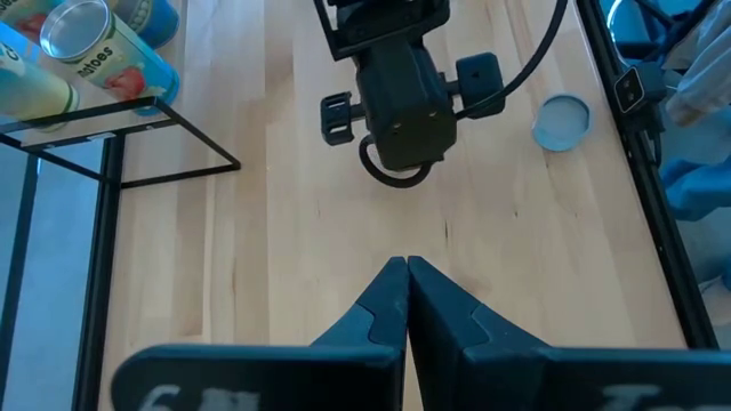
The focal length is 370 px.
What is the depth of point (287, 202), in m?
0.516
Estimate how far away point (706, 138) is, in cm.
110.4
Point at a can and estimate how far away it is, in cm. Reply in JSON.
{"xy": [89, 40], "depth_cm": 32.6}
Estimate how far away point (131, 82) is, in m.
0.364
